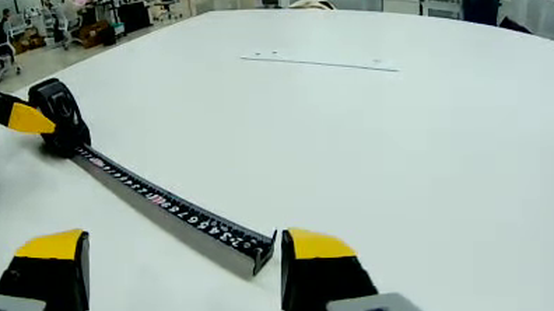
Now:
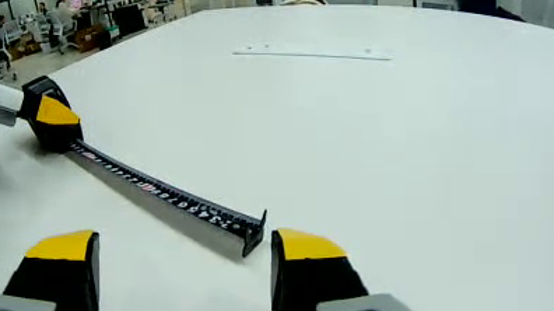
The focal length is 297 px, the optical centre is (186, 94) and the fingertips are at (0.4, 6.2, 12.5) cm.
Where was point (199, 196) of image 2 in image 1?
[210, 211]
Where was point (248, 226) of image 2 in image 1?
[259, 245]
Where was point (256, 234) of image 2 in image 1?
[266, 253]
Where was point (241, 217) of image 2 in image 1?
[252, 235]
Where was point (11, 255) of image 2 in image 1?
[7, 255]
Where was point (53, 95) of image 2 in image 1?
[61, 99]
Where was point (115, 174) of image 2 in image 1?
[124, 183]
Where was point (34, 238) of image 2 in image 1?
[23, 238]
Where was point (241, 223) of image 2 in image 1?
[252, 241]
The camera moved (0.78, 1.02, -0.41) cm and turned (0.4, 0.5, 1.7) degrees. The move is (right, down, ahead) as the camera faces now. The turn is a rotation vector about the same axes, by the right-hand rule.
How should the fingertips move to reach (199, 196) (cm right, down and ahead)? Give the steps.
Same point in image 1: (210, 211)
Lens distortion: too large to triangulate
Depth by eye ≈ 22.8 cm
Right of the camera ≈ 1.0 cm
Down from the camera ≈ 8.1 cm
Offset = (right, down, depth) − fingertips = (1.0, 8.1, 22.8) − (0.4, 6.2, 12.5) = (0.6, 1.9, 10.3) cm
Would the fingertips close on that exact spot? no
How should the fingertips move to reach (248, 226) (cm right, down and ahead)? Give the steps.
Same point in image 1: (259, 245)
Lens distortion: too large to triangulate
Depth by eye ≈ 17.1 cm
Right of the camera ≈ 3.9 cm
Down from the camera ≈ 8.3 cm
Offset = (right, down, depth) − fingertips = (3.9, 8.3, 17.1) − (0.4, 6.2, 12.5) = (3.5, 2.1, 4.6) cm
Would the fingertips close on that exact spot? no
